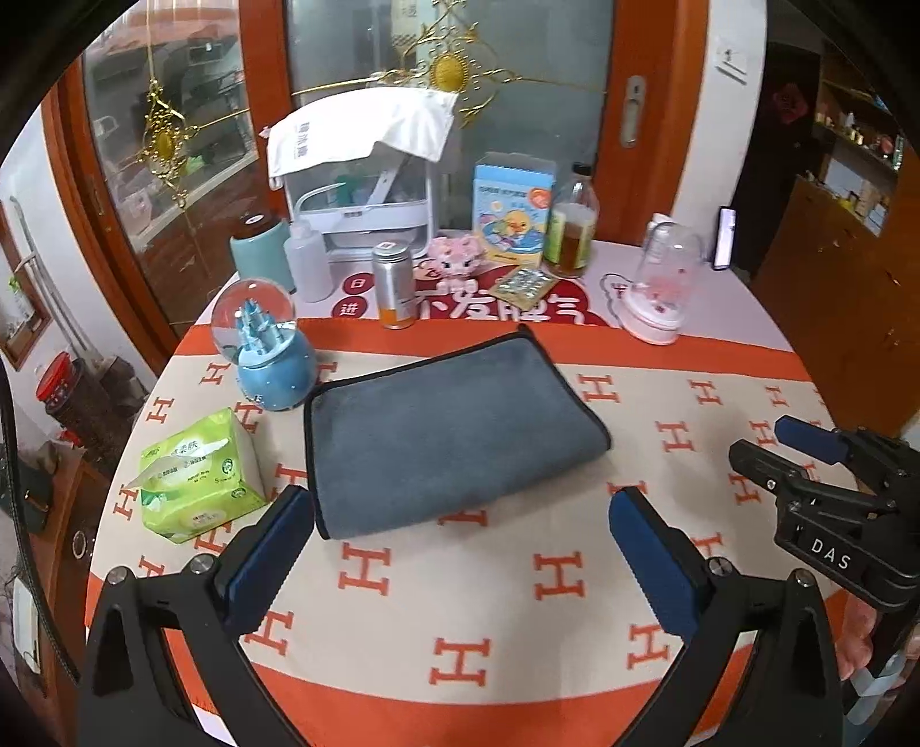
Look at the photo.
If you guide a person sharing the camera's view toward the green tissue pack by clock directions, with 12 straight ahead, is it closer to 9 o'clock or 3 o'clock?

9 o'clock

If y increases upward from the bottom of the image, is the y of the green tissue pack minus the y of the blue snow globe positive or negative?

negative

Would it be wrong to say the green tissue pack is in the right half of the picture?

yes

